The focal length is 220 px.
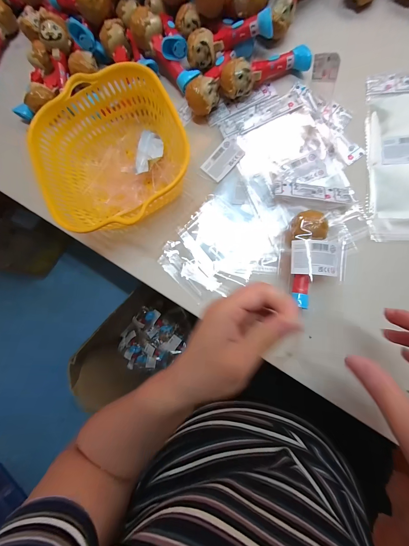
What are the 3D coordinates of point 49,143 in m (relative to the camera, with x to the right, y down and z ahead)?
(-0.223, -0.187, 0.323)

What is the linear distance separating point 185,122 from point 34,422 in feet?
5.69

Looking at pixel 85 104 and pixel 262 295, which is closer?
pixel 262 295

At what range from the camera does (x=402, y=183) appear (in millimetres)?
299

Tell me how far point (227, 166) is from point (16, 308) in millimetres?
1433

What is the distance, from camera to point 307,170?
31.5cm

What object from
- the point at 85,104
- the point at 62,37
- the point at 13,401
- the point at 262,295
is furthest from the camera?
the point at 13,401

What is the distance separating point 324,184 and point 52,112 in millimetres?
389

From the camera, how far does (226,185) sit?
333mm

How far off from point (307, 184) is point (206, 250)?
0.551 ft

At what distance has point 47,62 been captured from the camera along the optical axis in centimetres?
38.0

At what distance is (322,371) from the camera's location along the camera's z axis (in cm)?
28.1

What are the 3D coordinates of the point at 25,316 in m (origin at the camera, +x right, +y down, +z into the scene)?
(-0.994, 0.244, 1.245)

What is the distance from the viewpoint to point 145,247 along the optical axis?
34.6cm

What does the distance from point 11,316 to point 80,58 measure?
1.34 m

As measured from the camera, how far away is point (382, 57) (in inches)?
12.58

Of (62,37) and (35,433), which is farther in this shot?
(35,433)

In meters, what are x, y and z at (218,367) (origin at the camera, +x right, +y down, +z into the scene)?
(0.011, 0.074, 0.176)

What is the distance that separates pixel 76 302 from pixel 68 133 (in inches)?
51.13

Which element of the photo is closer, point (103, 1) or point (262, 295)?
point (262, 295)

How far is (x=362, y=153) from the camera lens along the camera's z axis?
0.31m

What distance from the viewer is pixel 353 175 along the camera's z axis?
0.31 metres

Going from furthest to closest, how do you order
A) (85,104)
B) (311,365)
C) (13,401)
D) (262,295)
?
(13,401) → (85,104) → (311,365) → (262,295)
